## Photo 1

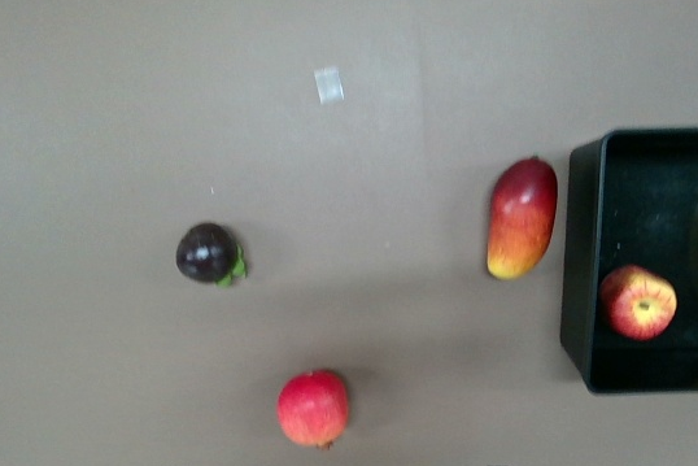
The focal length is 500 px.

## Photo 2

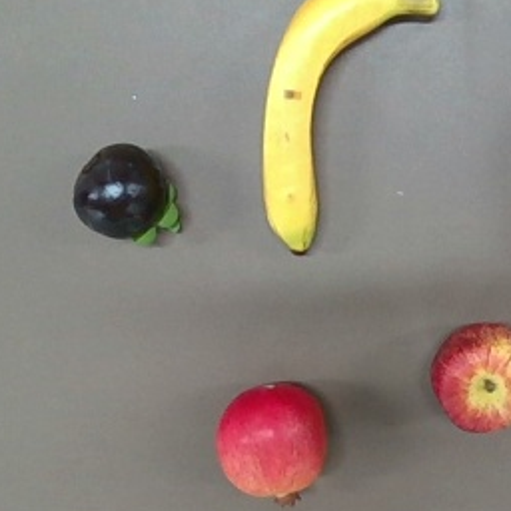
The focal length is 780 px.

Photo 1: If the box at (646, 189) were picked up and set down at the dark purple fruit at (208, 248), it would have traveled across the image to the left.
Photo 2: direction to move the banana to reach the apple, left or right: right
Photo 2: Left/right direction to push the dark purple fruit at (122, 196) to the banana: right.
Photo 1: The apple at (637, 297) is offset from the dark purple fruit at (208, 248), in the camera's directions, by 41.8 centimetres right, 4.8 centimetres down and 0.4 centimetres back.
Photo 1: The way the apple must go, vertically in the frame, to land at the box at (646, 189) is up.
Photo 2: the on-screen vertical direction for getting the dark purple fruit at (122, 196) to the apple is down
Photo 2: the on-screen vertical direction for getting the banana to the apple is down
